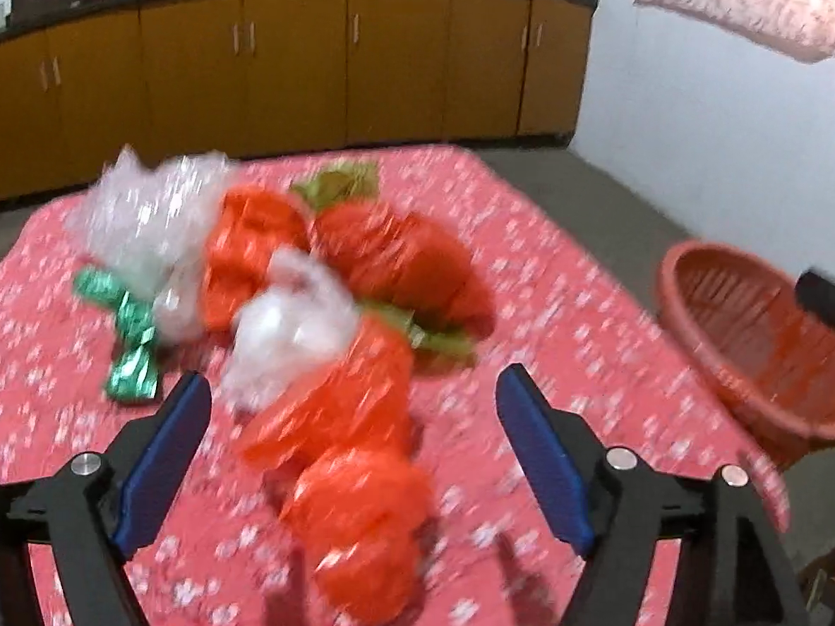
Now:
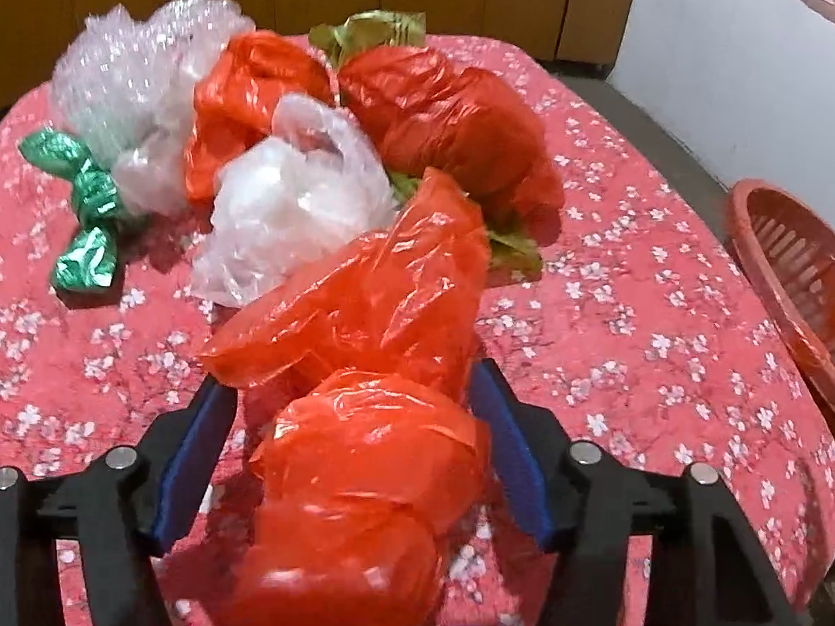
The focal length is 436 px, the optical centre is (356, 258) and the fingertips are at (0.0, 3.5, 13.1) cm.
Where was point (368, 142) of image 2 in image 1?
[338, 284]
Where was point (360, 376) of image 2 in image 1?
[341, 451]
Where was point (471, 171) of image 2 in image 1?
[416, 297]
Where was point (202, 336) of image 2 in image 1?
[230, 429]
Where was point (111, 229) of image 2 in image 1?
[150, 350]
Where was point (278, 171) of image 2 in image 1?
[277, 317]
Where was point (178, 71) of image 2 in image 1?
[188, 221]
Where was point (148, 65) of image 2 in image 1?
[165, 216]
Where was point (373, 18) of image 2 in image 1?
[337, 171]
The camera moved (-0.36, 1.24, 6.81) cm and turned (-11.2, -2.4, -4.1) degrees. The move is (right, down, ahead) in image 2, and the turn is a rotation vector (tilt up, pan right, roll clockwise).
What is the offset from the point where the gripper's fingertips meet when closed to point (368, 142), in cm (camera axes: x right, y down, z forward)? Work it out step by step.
In image 1: (338, 284)
Lens distortion: small
With the camera's turn undone = (338, 284) rotated by (11.2, 2.4, 4.1) degrees = (357, 198)
Shift in y = 198 − 142 = 56 px
Pixels from centre = 198 − 258 = -60 px
Depth = (focal length × move down − pixels from centre × move ahead) ÷ shift = (436 × 1.24 − (-60) × 6.81) ÷ 56 = (540.64 − (-408.6)) ÷ 56 = 949.24 ÷ 56 = 17.0 cm
Right of the camera = (x − centre x) × depth ÷ focal length = (368 − 356) × 17.0 ÷ 436 = 0.5 cm
Down from the camera = (y − centre y) × depth ÷ focal length = (142 − 258) × 17.0 ÷ 436 = -4.5 cm
From the fingertips = (right, down, depth) − fingertips = (0.5, -4.5, 17.0) − (0.0, 3.5, 13.1) = (0.5, -8.0, 3.9) cm
Between the fingers? no
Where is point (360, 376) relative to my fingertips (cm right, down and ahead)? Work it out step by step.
In image 1: (341, 451)
Lens distortion: too large to triangulate
Estimated depth ≈ 9.3 cm
Right of the camera = (x − centre x) × depth ÷ focal length = (360 − 356) × 9.3 ÷ 436 = 0.1 cm
Down from the camera = (y − centre y) × depth ÷ focal length = (376 − 258) × 9.3 ÷ 436 = 2.5 cm
From the fingertips = (right, down, depth) − fingertips = (0.1, 2.5, 9.3) − (0.0, 3.5, 13.1) = (0.1, -1.0, -3.8) cm
Between the fingers? no
